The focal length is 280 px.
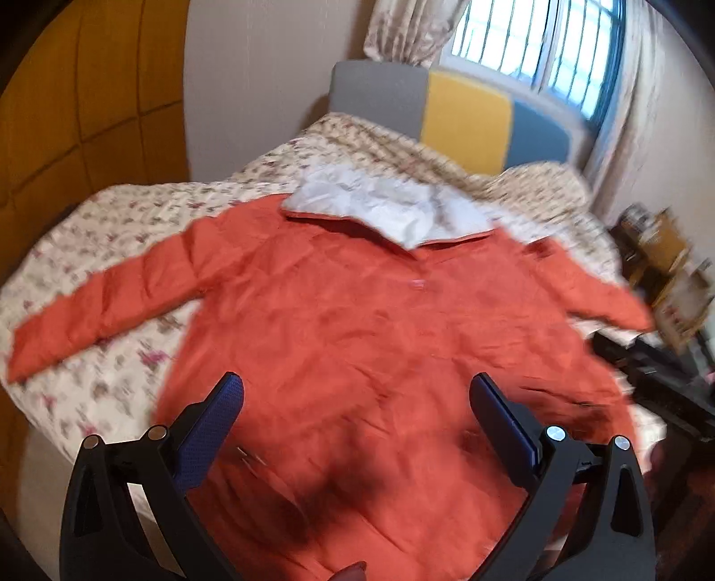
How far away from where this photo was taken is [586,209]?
2.938 feet

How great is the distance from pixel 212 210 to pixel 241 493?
0.449 m

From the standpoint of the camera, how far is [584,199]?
89.2cm

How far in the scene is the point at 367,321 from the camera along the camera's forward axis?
0.266m

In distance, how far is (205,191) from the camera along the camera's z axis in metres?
0.474

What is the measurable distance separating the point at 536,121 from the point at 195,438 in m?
1.452

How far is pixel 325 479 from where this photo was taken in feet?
0.518

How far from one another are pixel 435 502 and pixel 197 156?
194.5 cm

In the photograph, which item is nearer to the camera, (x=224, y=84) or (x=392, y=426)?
(x=392, y=426)

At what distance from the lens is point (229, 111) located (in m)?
1.174

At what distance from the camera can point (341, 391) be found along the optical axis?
0.702ft

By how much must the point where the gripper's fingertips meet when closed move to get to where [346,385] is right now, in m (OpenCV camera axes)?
(-0.008, 0.037, 0.089)

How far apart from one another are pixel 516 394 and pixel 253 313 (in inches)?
10.34

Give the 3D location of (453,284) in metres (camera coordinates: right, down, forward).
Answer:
(0.126, -0.019, 0.347)

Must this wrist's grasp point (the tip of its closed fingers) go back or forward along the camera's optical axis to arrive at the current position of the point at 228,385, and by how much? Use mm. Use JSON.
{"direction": "back", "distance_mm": 35}

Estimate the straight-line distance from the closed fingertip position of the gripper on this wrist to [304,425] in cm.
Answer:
9.2

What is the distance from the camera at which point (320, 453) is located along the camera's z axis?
173 millimetres

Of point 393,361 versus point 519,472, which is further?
point 393,361

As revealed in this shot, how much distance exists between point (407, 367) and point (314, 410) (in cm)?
9.1

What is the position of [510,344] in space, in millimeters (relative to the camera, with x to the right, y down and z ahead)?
(178, 54, 282)

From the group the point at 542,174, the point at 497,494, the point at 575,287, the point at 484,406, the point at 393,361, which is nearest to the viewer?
the point at 484,406

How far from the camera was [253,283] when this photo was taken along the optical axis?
271mm

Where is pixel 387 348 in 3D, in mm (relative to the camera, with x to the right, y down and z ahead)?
(28, 47, 250)

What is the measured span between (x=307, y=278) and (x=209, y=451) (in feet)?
0.738

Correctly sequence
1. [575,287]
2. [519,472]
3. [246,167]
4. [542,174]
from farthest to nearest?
[542,174] > [246,167] > [575,287] > [519,472]

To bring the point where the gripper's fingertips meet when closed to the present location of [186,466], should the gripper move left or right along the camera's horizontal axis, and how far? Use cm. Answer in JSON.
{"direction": "left", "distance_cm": 5.1}

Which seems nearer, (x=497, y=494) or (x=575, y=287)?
(x=497, y=494)
